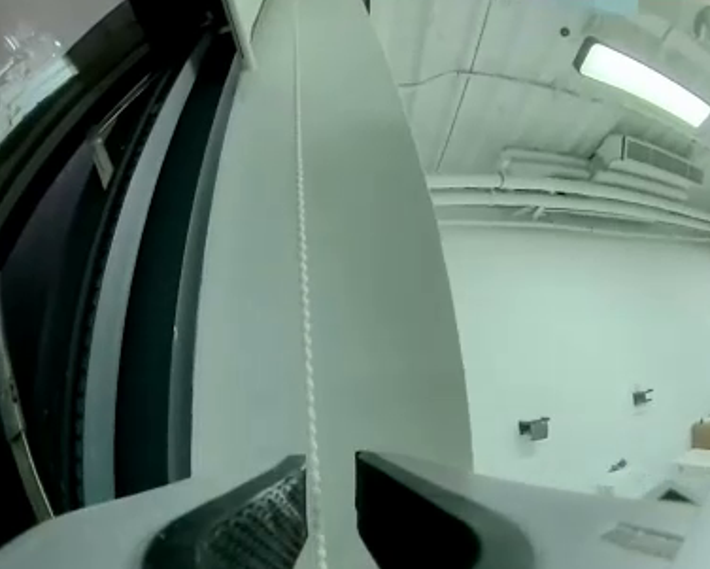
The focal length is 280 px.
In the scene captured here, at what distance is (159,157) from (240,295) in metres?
0.160

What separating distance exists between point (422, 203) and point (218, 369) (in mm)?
247

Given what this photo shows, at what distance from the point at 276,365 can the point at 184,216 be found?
0.159 m

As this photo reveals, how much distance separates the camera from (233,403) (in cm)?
20.5

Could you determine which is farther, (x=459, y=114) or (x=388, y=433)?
(x=459, y=114)

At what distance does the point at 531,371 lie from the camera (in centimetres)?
167.8

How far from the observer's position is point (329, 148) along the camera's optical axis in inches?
12.31

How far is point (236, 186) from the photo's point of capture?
29.1cm

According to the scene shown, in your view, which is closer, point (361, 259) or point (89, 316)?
point (89, 316)

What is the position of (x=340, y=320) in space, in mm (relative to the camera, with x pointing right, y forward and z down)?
(-11, 235, 30)

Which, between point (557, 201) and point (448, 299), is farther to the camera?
point (557, 201)

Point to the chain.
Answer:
[304,312]

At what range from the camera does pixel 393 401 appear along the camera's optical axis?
21.0cm

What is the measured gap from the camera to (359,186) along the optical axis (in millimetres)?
291

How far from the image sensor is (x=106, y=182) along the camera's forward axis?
0.207 metres

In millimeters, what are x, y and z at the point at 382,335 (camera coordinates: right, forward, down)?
(23, 231, 41)

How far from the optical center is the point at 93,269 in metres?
0.156

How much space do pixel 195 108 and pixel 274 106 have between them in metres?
0.103
